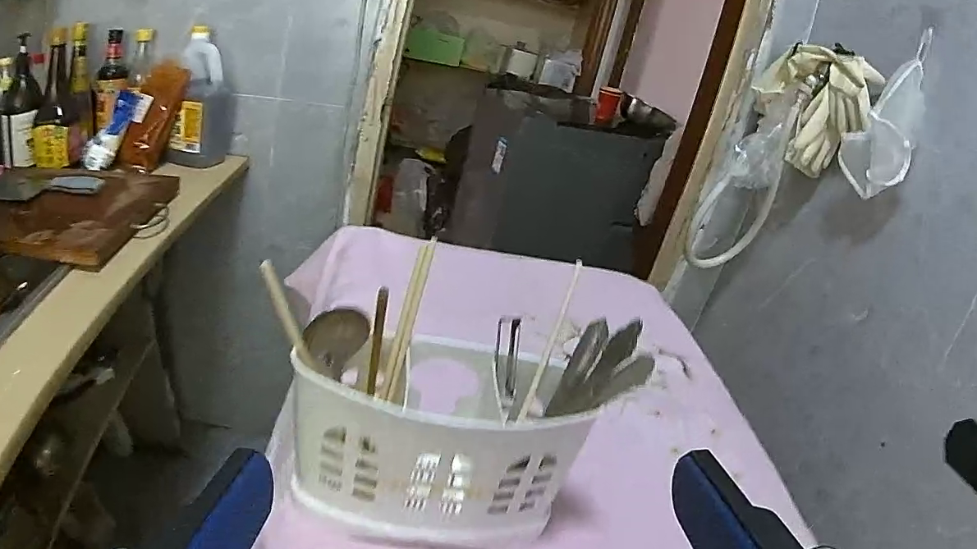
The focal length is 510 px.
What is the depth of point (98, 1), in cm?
63.7
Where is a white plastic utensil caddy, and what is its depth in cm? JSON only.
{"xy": [439, 464], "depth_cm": 27.9}
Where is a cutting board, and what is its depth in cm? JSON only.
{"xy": [53, 217], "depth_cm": 48.4}
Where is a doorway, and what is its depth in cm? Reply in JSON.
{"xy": [563, 70], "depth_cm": 192.8}
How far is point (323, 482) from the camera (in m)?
0.30
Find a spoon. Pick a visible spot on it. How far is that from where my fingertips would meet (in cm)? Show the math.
Where the fingertips would meet: at (472, 444), depth ≈ 13.1 cm
Spoon: at (335, 336), depth ≈ 28.2 cm
Ahead = object depth - fingertip depth = 28.2 - 13.1 = 15.1 cm
Right of the fingertips ≈ -7.8 cm
Down from the fingertips ≈ -2.1 cm
Distance = sqrt(ahead^2 + right^2 + down^2) = sqrt(15.1^2 + (-7.8)^2 + (-2.1)^2) = 17.1 cm
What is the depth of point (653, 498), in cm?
40.3
